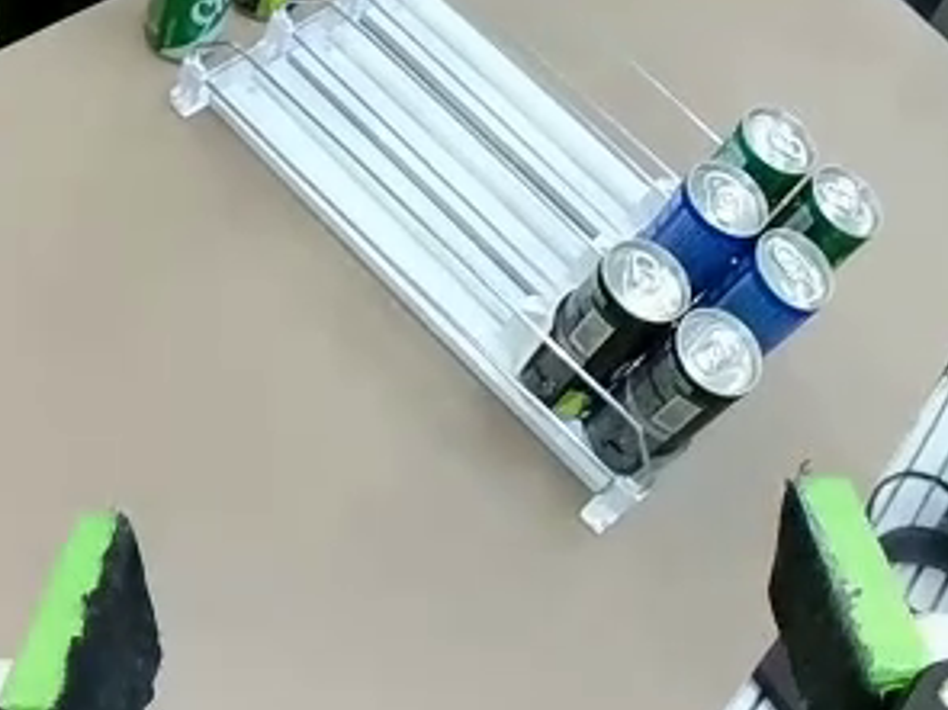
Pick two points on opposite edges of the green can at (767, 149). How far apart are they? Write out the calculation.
Physical span ~ 5.2 cm
Edge pixels: (739, 121), (801, 182)
Apparent span = sqrt((801 - 739)**2 + (182 - 121)**2) = 87 px
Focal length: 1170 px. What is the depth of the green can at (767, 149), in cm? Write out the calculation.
Distance = focal length * physical span / apparent span = 1170 * 5.2 / 87 = 69.9 cm
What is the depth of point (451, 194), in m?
0.754
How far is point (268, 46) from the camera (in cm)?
77.0
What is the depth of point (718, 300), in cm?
64.2
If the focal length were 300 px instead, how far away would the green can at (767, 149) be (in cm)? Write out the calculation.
Distance = focal length * physical span / apparent span = 300 * 5.2 / 87 = 17.9 cm
